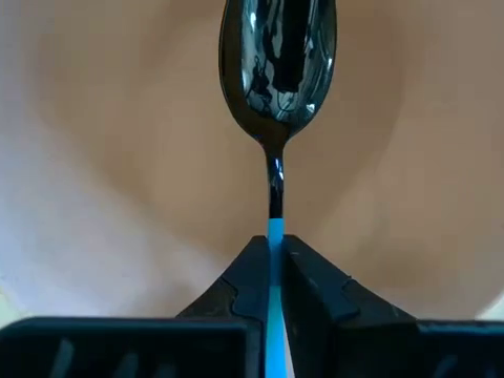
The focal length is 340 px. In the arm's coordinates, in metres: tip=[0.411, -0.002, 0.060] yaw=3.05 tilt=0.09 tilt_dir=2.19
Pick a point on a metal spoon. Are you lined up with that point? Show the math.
Metal spoon: at (277, 32)
Where the gripper would land: (257, 188)
Gap right in the picture ~ 0.000 m
Gap up in the picture ~ 0.064 m
Picture right, in the arm's axes = (cos(yaw), sin(yaw)) = (cos(3.05), sin(3.05)) = (-0.996, 0.091)
Picture up, in the arm's axes = (-sin(yaw), cos(yaw)) = (-0.091, -0.996)
Move = gap right * picture right + gap up * picture up = 0.000 * (-0.996, 0.091) + 0.064 * (-0.091, -0.996) = (-0.006, -0.064) m
Goal = tip + move = (0.411, -0.002) + (-0.006, -0.064) = (0.405, -0.066) m
Distance to move = sqrt((-0.006)**2 + (-0.064)**2) = 0.064 m
Lined up (within 0.02 m)? 0.064 >= 0.02, so no
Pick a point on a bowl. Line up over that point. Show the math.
Bowl: at (48, 54)
Where the gripper would land: (257, 188)
Gap right in the picture ~ -0.082 m
Gap up in the picture ~ 0.059 m
Picture right, in the arm's axes = (cos(yaw), sin(yaw)) = (cos(3.05), sin(3.05)) = (-0.996, 0.091)
Picture up, in the arm's axes = (-sin(yaw), cos(yaw)) = (-0.091, -0.996)
Move = gap right * picture right + gap up * picture up = -0.082 * (-0.996, 0.091) + 0.059 * (-0.091, -0.996) = (0.076, -0.066) m
Goal = tip + move = (0.411, -0.002) + (0.076, -0.066) = (0.487, -0.068) m
Distance to move = sqrt(0.076**2 + (-0.066)**2) = 0.101 m
Lined up before the move (within 0.02 m)? 0.101 >= 0.02, so no
